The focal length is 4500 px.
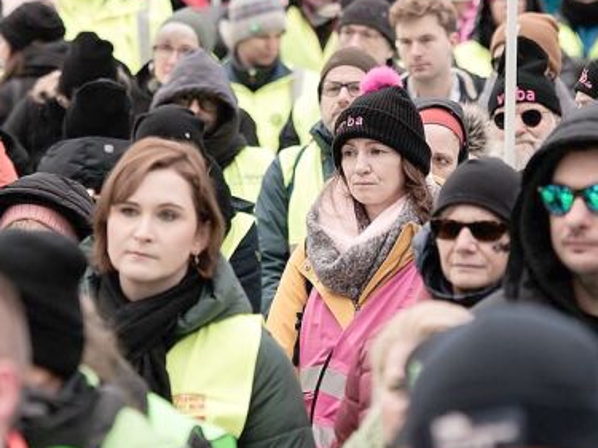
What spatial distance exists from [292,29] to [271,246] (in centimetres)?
1187

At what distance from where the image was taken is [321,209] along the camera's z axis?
1466 centimetres

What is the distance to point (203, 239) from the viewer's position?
39.9 feet

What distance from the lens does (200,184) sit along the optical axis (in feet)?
40.0

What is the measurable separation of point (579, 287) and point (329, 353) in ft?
12.8

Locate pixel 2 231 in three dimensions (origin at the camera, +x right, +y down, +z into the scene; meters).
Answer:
(-0.63, 0.02, 9.52)

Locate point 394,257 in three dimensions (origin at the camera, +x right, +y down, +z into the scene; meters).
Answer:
(0.30, 0.11, 14.32)

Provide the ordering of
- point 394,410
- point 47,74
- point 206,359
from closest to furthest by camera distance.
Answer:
point 394,410 < point 206,359 < point 47,74

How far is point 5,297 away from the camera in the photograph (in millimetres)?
7622

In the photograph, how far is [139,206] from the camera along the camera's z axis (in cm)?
1208

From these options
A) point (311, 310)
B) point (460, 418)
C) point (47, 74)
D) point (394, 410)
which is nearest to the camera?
point (460, 418)

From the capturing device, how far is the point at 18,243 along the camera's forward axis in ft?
30.1

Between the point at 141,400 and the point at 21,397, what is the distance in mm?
1787

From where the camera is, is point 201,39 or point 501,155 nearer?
point 501,155

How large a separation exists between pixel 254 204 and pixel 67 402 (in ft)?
33.4

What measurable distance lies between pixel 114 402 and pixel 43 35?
15498 millimetres

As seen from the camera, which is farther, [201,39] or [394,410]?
[201,39]

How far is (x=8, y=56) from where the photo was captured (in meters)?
25.0

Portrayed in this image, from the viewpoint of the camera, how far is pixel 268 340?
11928mm

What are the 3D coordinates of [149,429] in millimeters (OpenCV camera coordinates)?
(-305, 419, 9175)

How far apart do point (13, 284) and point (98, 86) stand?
10081 mm

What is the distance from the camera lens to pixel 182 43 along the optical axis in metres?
23.4

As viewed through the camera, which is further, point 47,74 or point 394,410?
point 47,74
